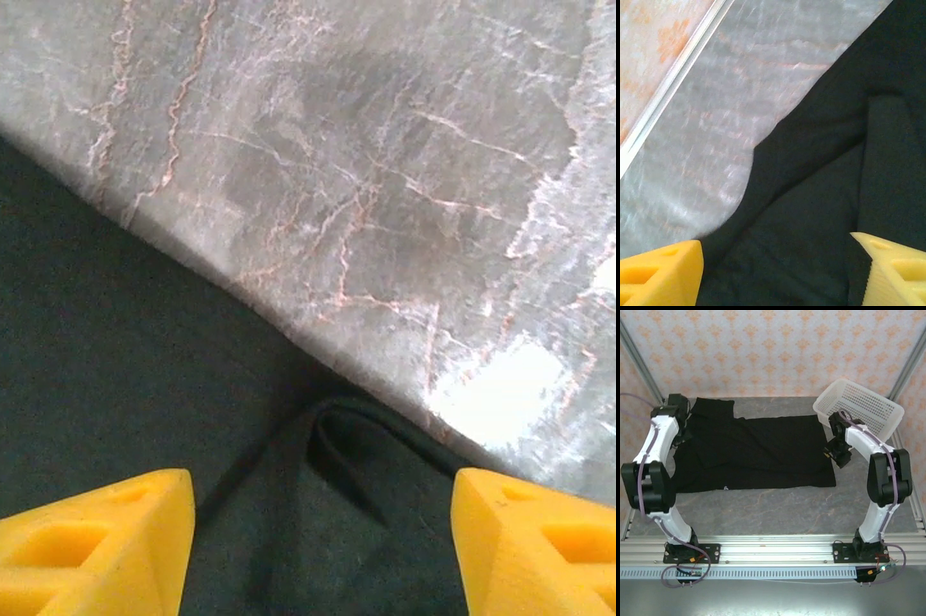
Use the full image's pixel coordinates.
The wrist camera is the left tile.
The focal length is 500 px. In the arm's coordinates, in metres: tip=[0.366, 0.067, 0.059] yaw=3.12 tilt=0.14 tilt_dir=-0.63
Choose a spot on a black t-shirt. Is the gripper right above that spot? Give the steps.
Black t-shirt: at (48, 347)
Spot straight below the gripper: (343, 377)
Offset right in the picture ≈ -0.082 m
Offset up in the picture ≈ 0.005 m
Picture right, in the arm's axes = (cos(yaw), sin(yaw)) = (cos(3.12), sin(3.12)) = (-1.000, 0.022)
Picture up, in the arm's axes = (-sin(yaw), cos(yaw)) = (-0.022, -1.000)
Move = offset right × picture right + offset up × picture up = -0.082 × (-1.000, 0.022) + 0.005 × (-0.022, -1.000) = (0.082, -0.007) m
New position = tip + move = (0.366, 0.067) + (0.082, -0.007) = (0.448, 0.060) m
Length of the move = √(0.082² + (-0.007)²) = 0.082 m
Lined up (within 0.02 m)? 0.082 ≥ 0.02, so no
